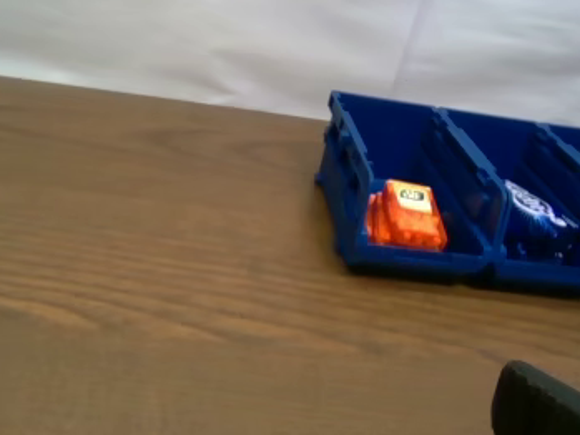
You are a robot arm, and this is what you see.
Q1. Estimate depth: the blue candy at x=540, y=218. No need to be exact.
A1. 403 millimeters.

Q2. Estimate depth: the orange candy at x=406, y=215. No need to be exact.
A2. 389 millimeters.

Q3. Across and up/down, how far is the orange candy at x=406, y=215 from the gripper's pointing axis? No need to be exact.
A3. Right: 115 millimeters, down: 113 millimeters.

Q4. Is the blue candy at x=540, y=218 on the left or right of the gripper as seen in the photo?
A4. Right.

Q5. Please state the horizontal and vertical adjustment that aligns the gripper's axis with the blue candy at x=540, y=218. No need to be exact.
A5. Right: 221 millimeters, down: 123 millimeters.

